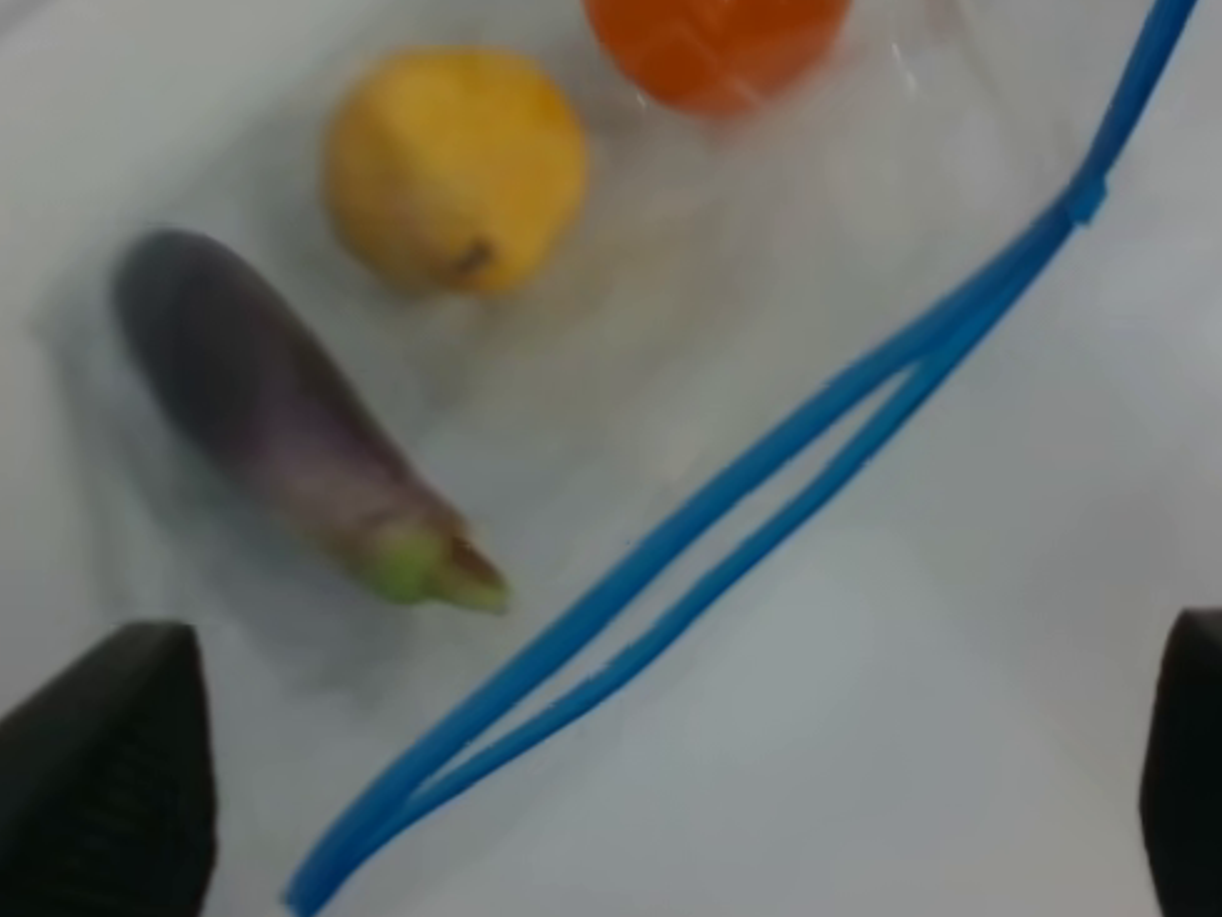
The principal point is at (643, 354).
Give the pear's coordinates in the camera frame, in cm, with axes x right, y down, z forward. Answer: (-4.8, -4.8, 38.8)
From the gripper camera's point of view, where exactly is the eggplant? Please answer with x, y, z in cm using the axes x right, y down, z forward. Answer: (-8.9, 1.4, 38.7)
